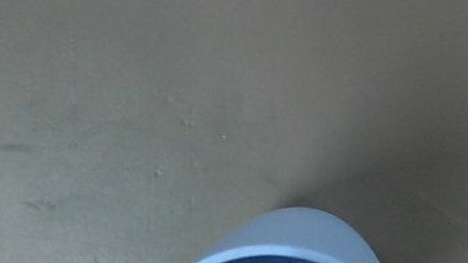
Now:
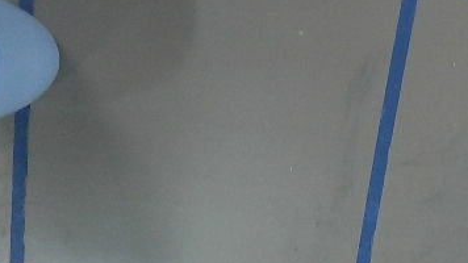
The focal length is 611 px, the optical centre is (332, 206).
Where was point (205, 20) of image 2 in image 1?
out of view
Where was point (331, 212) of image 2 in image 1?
out of view
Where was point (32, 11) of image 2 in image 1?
out of view
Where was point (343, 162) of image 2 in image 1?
out of view
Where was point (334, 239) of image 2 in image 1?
out of view
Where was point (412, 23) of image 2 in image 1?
out of view
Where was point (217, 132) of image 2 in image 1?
out of view
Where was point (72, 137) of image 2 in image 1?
out of view
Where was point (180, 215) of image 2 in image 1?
out of view
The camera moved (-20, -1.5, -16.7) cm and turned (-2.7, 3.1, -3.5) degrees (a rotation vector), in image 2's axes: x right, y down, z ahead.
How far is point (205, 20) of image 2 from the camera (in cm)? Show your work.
Match in image 1: out of view, so can't triangulate
Depth by eye ≈ 39.5 cm
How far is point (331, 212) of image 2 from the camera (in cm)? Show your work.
Match in image 1: out of view, so can't triangulate
Depth by eye ≈ 42.7 cm
